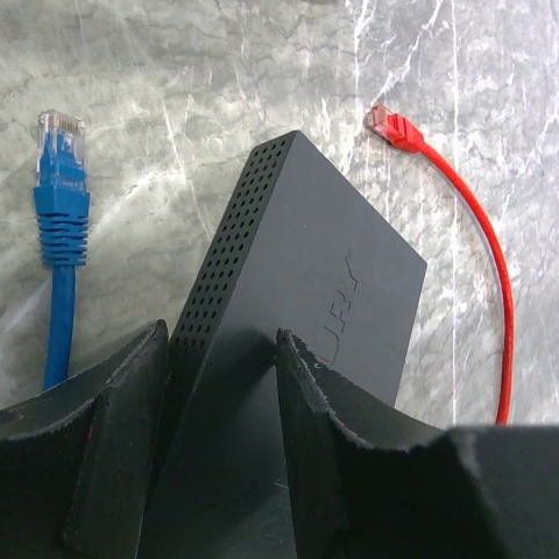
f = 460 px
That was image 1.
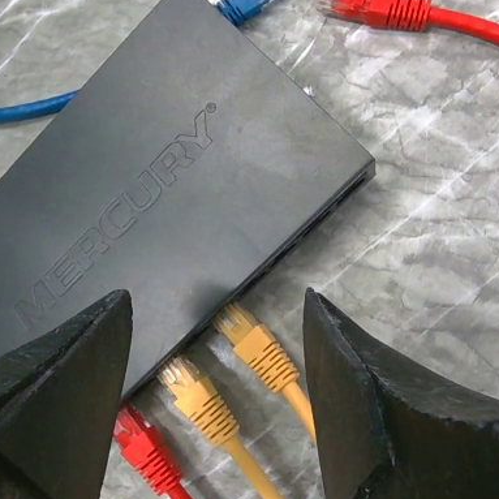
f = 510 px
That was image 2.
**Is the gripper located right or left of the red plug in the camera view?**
Left

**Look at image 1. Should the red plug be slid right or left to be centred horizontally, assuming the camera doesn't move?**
Left

